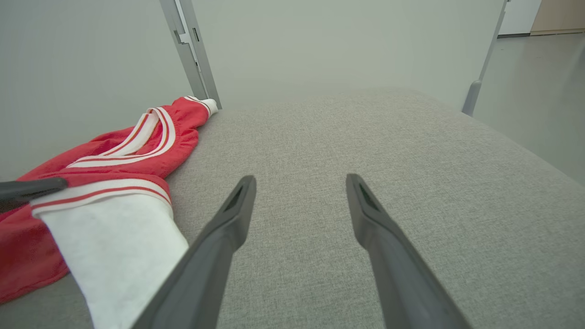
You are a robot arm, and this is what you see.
what is distance between the spot at pixel (326, 237) and the garment at (114, 150)
Round it. 28 centimetres
depth from camera for the spot at pixel (279, 286)
Round it. 18 centimetres
Depth estimate for the garment at (114, 150), please. Round it. 28 centimetres
The spot at pixel (175, 16) is how far from the camera? Round it. 61 centimetres
Which has the larger distance to the camera, the spot at pixel (245, 82) or the spot at pixel (245, 113)? the spot at pixel (245, 82)
